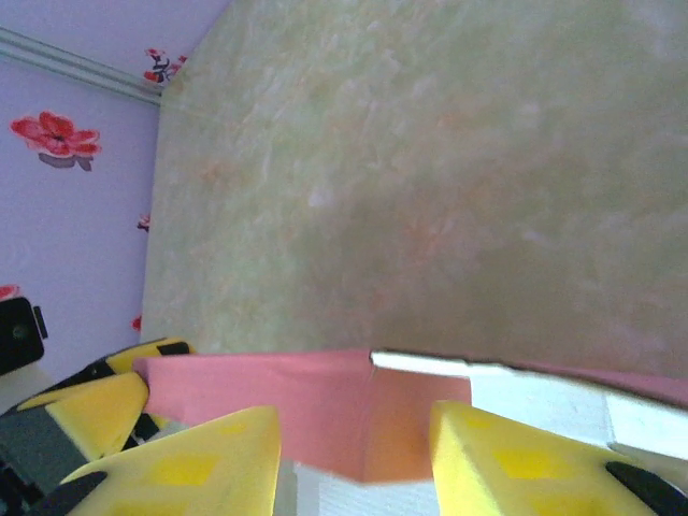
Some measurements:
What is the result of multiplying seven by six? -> Seven multiplied by six equals forty-two.
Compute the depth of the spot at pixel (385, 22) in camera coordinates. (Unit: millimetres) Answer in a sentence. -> It's roughly 297 mm from the lens.
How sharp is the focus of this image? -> Somewhat soft and slightly blurry.
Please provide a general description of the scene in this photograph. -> Yellow gripper fingers are in the foreground, near a pink item with a white inner surface that resembles folded card or paper. Behind it is a mottled green and brown surface, and on the left is a pale purple surface decorated with red flowers. Another yellow and black device is partly visible at the lower left.
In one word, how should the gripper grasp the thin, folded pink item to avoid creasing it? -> Gently.
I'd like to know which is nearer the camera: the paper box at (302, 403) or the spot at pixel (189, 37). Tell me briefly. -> The paper box at (302, 403).
